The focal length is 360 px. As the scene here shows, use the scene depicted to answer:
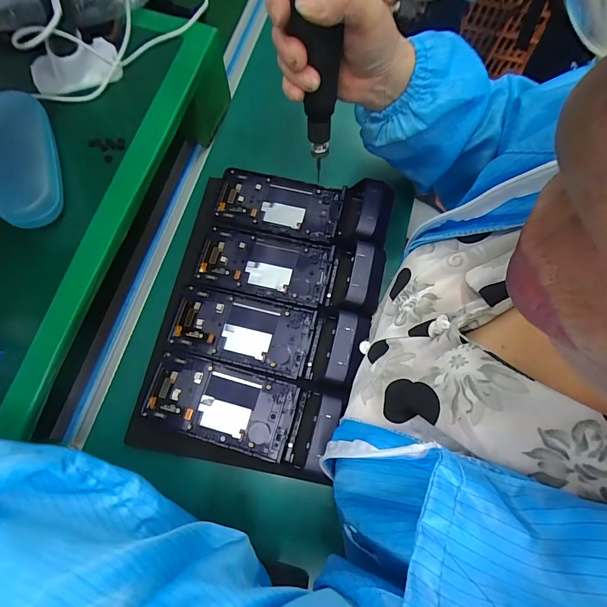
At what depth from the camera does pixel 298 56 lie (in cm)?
28.3

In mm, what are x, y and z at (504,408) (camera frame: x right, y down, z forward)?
(103, 54, 182)

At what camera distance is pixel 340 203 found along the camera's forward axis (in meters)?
0.462

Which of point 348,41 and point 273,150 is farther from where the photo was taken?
point 273,150

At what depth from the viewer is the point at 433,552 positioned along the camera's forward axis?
13.1cm

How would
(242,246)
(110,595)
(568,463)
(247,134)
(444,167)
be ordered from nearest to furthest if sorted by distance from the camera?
1. (568,463)
2. (110,595)
3. (444,167)
4. (242,246)
5. (247,134)

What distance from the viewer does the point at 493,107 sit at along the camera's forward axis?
34.9cm

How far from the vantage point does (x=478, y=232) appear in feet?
0.914

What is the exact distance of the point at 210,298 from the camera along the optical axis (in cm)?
43.4

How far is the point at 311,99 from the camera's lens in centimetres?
31.6

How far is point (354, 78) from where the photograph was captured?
0.315 m

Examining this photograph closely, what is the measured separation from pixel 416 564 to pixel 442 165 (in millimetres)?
367

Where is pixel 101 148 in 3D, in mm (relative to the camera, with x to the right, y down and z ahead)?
(-221, -170, 390)

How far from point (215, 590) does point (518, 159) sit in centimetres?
33.4

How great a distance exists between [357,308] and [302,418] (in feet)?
0.447

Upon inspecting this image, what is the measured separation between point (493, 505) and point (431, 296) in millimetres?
166

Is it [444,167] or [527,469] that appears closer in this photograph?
[527,469]

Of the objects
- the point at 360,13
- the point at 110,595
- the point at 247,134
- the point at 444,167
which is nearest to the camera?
the point at 110,595

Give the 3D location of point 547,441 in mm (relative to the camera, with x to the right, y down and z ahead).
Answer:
(110, 62, 161)

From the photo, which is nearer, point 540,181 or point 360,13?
point 540,181

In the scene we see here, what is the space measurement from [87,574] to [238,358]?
0.239 metres

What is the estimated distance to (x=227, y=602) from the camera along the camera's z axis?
183 millimetres

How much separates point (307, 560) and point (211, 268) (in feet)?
1.108
